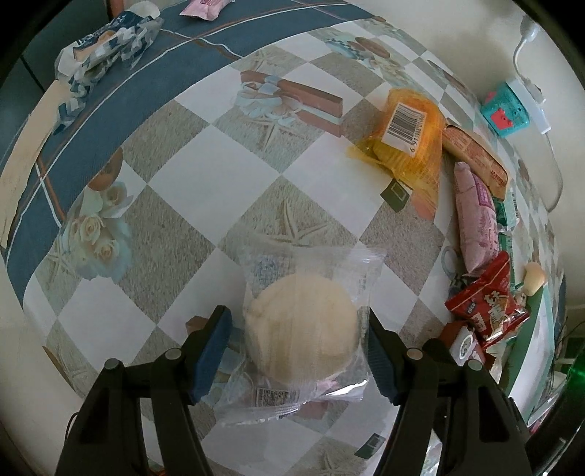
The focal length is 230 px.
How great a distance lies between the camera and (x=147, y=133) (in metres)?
0.125

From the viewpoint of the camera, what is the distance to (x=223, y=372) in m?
0.115

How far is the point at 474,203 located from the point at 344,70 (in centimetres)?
18.0

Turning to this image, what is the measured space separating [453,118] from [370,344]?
304 millimetres

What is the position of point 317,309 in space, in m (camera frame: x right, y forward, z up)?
(0.011, 0.094, -0.025)

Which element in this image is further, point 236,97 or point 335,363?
point 236,97

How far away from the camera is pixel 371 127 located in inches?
6.40

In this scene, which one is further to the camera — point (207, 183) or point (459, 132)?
point (459, 132)

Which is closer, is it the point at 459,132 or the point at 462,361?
the point at 462,361

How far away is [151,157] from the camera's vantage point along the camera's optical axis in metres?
0.124

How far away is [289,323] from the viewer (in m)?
0.092

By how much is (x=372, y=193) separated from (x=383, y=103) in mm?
111

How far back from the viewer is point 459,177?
0.505ft

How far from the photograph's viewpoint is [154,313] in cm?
11.3

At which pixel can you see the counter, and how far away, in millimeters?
[205, 183], 130 millimeters

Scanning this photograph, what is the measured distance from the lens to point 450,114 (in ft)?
0.657

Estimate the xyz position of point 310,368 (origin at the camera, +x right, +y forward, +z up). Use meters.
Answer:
(0.008, 0.086, -0.049)

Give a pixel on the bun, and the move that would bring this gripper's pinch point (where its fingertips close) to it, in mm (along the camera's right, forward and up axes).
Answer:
[302, 326], offset (5, -39, 3)

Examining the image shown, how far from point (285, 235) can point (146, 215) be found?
3.54 inches
